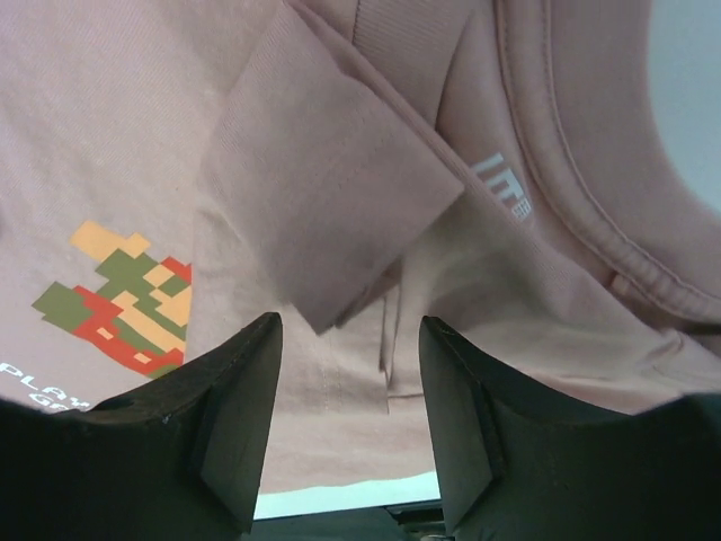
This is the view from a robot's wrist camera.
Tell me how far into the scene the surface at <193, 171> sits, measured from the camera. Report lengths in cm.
13.3 centimetres
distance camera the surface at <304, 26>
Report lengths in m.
0.098 metres
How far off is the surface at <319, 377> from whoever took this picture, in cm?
19.8 centimetres
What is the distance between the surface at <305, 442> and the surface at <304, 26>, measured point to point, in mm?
216 millimetres
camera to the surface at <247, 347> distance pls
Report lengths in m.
0.107 metres
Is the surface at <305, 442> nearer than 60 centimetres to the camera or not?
yes
